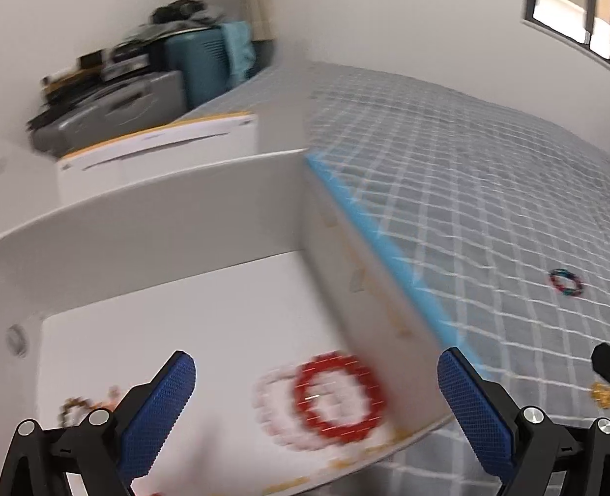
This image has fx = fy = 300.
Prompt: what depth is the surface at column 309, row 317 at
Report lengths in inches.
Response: About 10.6 inches.

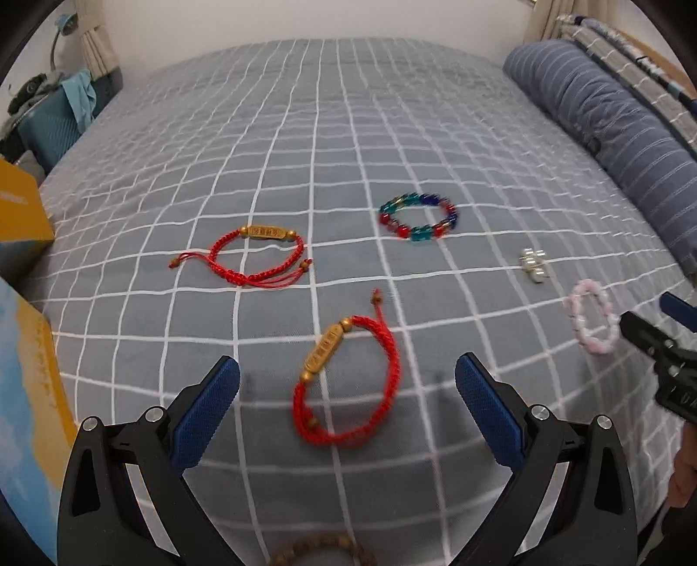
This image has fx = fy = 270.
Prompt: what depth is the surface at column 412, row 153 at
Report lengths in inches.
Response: About 10.8 inches.

